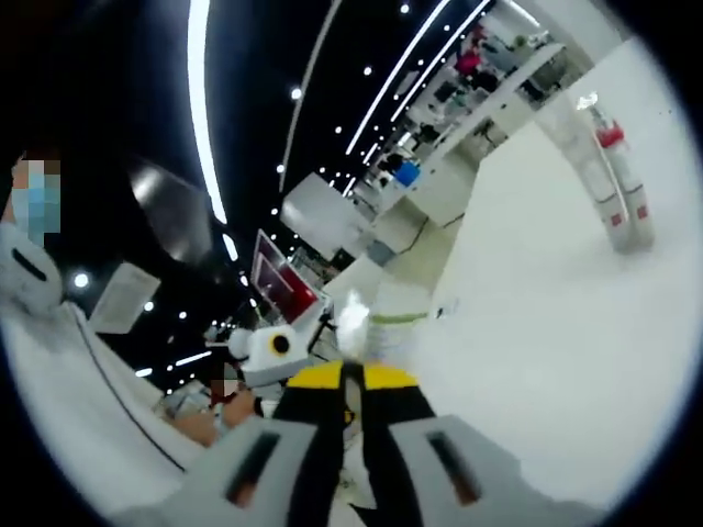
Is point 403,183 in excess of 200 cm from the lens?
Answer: Yes
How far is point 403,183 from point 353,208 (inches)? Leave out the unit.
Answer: 80.7
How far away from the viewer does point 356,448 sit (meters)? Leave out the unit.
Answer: 0.321
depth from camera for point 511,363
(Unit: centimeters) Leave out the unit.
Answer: 21.4
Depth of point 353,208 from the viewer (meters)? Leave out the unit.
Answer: 4.811
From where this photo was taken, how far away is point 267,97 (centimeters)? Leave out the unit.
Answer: 221.7
